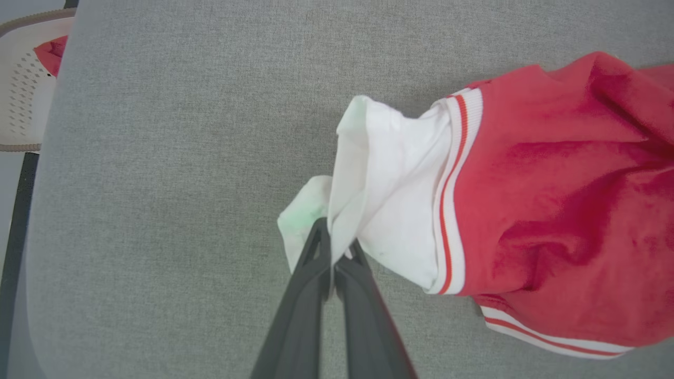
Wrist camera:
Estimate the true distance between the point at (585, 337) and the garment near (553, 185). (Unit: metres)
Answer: 0.089
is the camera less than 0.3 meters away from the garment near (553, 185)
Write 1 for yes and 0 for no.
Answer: 1
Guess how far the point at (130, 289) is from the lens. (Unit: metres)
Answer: 0.169
